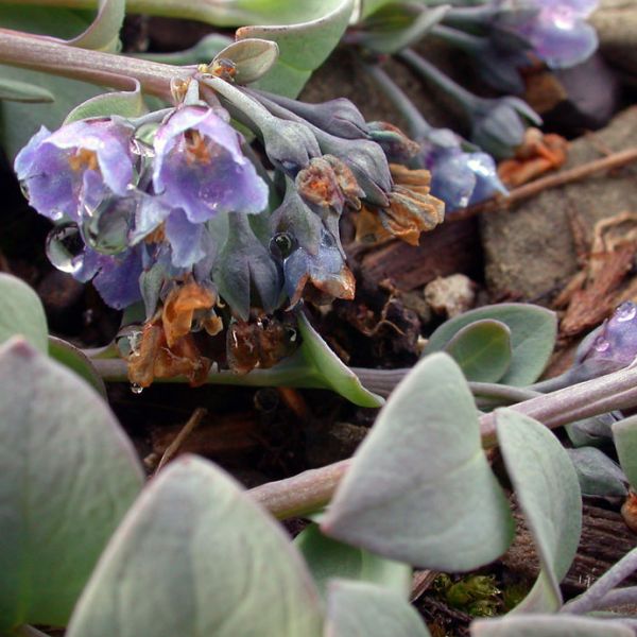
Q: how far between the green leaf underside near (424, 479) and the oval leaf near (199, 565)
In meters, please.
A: approx. 0.017 m
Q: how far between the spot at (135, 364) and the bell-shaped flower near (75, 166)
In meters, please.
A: approx. 0.017 m
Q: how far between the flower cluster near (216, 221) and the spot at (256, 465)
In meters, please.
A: approx. 0.027 m
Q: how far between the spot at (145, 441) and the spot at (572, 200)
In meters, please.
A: approx. 0.060 m
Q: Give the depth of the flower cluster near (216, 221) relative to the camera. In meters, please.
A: approx. 0.113 m
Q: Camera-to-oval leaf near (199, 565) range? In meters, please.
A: approx. 0.082 m
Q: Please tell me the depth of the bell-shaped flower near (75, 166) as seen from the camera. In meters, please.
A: approx. 0.109 m
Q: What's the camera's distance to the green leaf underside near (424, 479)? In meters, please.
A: approx. 0.090 m
